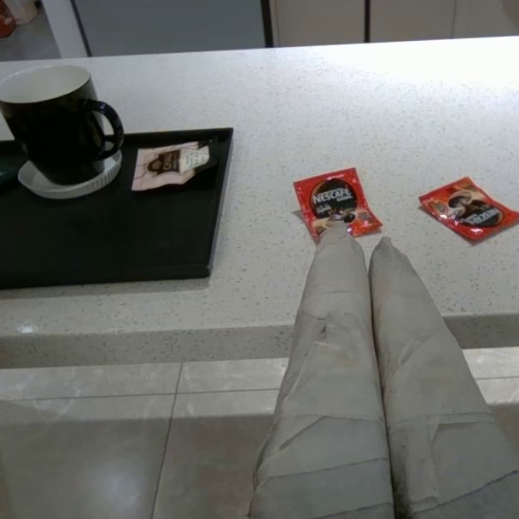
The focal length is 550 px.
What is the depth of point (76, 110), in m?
0.52
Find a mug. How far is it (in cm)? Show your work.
Pixel: (53, 110)
Edges: (27, 69), (98, 174)
Span in pixels = √((98 - 27)² + (174 - 69)²) = 127 px
Real span ≈ 12.2 cm
Depth = focal length × real span / span in pixels = 550 × 12.2 / 127 = 52.8 cm
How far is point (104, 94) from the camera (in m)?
0.75
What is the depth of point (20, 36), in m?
3.66
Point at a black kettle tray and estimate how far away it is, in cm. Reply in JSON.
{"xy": [22, 240], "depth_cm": 50.7}
